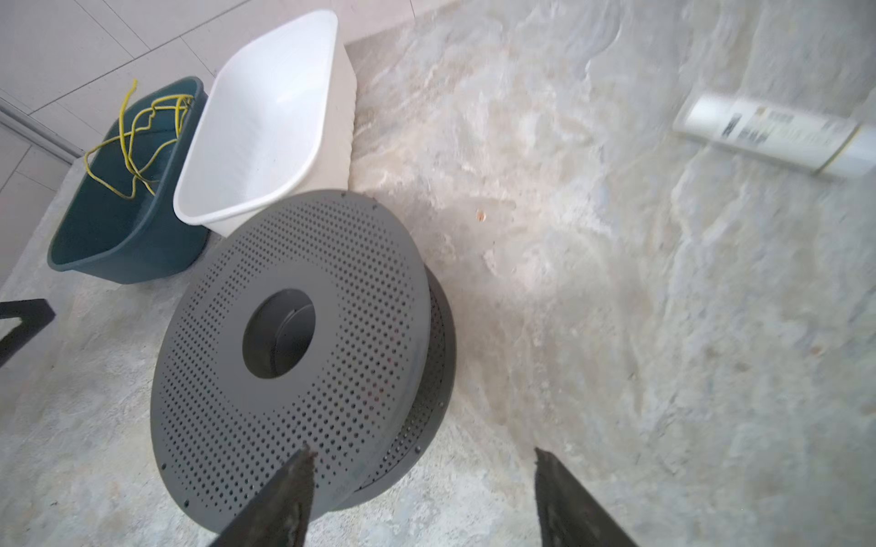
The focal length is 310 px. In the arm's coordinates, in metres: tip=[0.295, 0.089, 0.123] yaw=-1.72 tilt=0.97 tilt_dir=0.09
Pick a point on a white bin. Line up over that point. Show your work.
White bin: at (272, 141)
Going straight down, the gripper lands at: (477, 464)
Error right in the picture: about -0.226 m
Error up in the picture: about 0.337 m
Picture right, in the arm's axes = (cos(yaw), sin(yaw)) = (cos(-1.72), sin(-1.72)) = (-0.149, -0.989)
Picture up, in the arm's axes = (-sin(yaw), cos(yaw)) = (0.989, -0.149)
Move = error right * picture right + error up * picture up = -0.226 * (-0.149, -0.989) + 0.337 * (0.989, -0.149) = (0.367, 0.173) m
Goal = tip + move = (0.295, 0.089) + (0.367, 0.173) = (0.662, 0.262) m
Distance to move = sqrt(0.367^2 + 0.173^2) = 0.406 m
Lined up before moving (within 0.02 m)? 0.406 >= 0.02, so no
